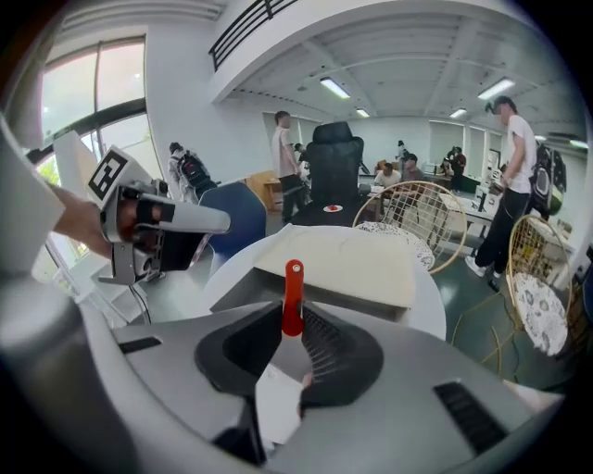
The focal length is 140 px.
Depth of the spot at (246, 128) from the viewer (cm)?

258 centimetres

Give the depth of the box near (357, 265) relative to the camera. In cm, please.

20 centimetres

